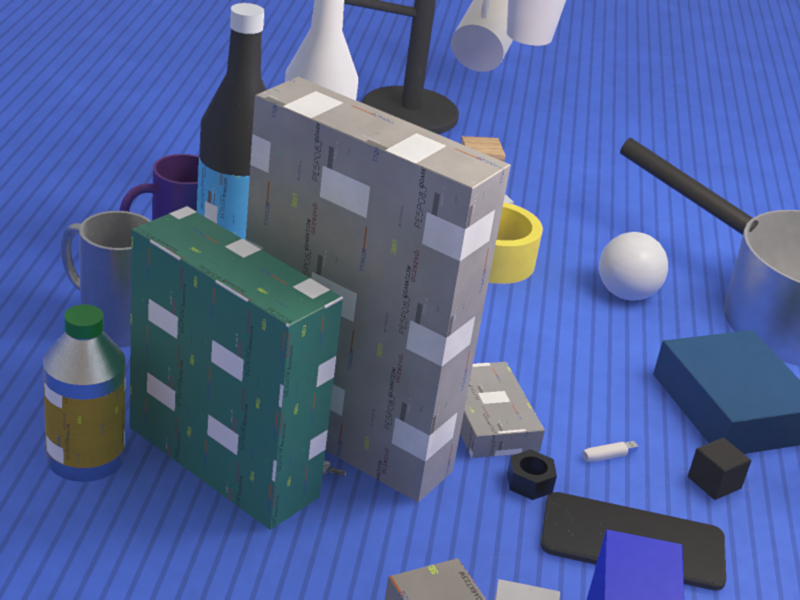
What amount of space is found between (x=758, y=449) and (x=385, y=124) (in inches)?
19.29

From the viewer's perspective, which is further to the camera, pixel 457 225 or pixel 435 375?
pixel 435 375

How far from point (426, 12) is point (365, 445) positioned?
72.7 centimetres

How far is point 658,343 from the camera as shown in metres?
1.36

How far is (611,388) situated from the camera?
1282 millimetres

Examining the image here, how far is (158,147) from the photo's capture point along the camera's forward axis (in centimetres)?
158.3

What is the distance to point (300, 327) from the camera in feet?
3.15

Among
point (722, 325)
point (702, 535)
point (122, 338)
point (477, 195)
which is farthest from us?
point (722, 325)

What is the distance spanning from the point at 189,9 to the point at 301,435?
1.10 m

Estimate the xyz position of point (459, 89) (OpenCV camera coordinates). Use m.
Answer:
(0.083, -0.295, 1.834)

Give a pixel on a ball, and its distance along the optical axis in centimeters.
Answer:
[633, 266], 137.5 centimeters

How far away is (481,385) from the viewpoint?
1.22 m

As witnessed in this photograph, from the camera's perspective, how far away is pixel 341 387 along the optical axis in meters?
1.11

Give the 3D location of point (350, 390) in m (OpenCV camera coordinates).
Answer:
(-0.042, 0.076, 1.101)

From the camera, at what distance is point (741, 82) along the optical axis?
198.3cm

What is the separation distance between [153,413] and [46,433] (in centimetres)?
9.0

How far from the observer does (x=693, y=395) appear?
4.077ft

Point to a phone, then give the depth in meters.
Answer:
[590,519], 1.106 meters

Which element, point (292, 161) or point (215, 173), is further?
point (215, 173)
